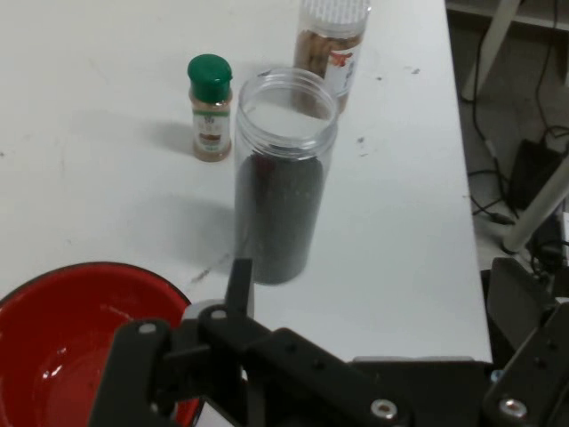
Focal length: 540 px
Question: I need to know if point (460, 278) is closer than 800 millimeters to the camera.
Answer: Yes.

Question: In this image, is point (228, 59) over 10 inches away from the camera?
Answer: Yes.

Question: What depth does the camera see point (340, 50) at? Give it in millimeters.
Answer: Around 491 millimeters.

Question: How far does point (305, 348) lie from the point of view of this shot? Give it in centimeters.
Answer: Estimated at 11.4 centimeters.

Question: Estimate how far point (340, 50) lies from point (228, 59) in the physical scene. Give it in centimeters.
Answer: The distance is about 16.1 centimeters.

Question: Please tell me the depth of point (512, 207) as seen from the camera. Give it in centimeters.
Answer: Somewhere near 121.2 centimeters.

